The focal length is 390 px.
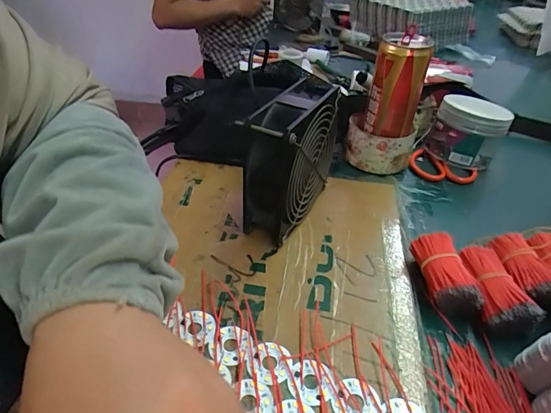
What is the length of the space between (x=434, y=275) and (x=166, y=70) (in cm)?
114.7

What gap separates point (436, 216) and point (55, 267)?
1.214 feet

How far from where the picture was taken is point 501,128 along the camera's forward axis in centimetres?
46.1

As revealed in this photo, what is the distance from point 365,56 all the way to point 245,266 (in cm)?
67.4

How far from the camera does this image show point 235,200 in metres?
0.411

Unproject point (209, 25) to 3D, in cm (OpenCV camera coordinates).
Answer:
(-20.8, -57.2, 123.2)

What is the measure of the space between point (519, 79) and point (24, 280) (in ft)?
3.671

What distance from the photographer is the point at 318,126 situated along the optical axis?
338mm

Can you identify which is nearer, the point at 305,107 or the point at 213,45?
the point at 305,107

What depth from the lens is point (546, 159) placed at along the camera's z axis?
574 mm

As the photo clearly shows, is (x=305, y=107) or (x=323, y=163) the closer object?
(x=305, y=107)

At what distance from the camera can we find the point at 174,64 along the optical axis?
1.232 m

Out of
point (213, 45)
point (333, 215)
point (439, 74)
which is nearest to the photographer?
point (333, 215)

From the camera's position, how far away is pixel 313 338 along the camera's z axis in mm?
289

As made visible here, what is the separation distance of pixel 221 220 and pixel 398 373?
0.210 meters

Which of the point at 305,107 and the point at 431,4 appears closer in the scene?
the point at 305,107

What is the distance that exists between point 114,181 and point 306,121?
0.155m

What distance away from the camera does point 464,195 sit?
0.460m

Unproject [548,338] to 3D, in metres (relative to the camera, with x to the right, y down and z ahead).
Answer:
(0.184, 0.089, 0.263)

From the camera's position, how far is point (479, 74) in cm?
92.3

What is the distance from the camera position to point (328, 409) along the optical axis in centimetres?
24.8

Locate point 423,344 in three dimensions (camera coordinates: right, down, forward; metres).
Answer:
(0.110, 0.103, 0.291)

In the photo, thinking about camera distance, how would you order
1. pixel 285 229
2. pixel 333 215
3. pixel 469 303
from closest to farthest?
pixel 469 303 < pixel 285 229 < pixel 333 215
